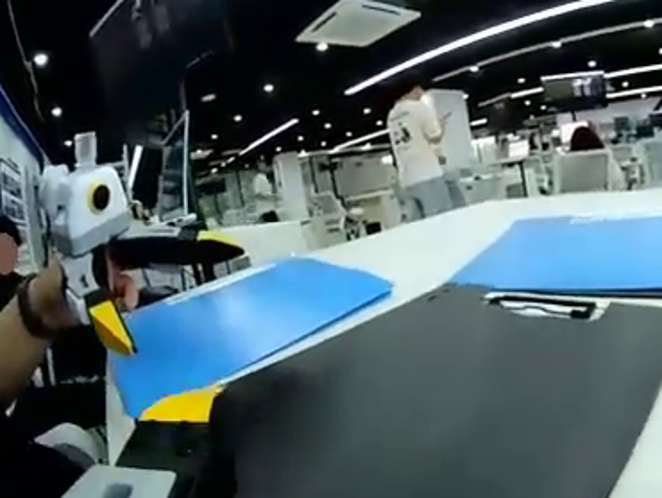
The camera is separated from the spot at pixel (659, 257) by 27 cm.
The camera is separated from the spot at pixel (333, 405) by 23 cm.
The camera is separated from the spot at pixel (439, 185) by 272 cm.
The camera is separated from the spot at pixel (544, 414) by 16 cm.
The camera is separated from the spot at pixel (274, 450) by 19 cm.
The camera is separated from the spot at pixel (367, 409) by 21 cm.
